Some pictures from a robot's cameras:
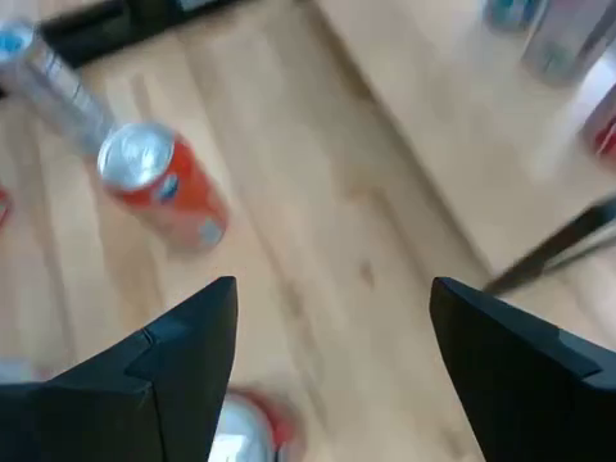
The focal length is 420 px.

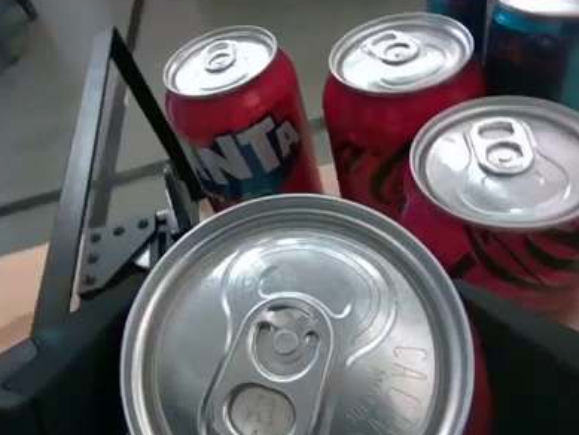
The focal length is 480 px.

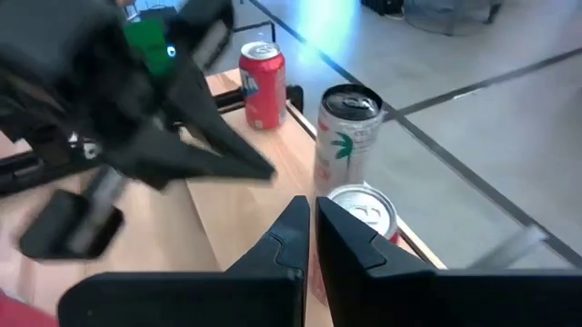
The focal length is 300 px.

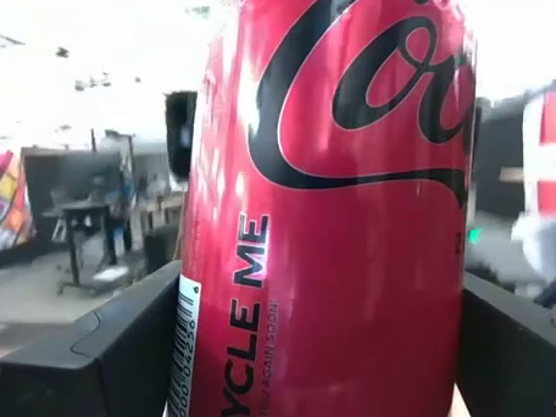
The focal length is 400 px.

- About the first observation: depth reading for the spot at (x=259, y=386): 33 centimeters
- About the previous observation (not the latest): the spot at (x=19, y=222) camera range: 41 centimeters
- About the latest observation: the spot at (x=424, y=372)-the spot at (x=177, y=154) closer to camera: the spot at (x=424, y=372)
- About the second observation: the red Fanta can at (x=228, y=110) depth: 20 centimeters
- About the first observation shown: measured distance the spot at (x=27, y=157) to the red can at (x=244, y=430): 40 centimeters
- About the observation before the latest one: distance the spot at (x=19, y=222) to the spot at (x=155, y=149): 41 centimeters
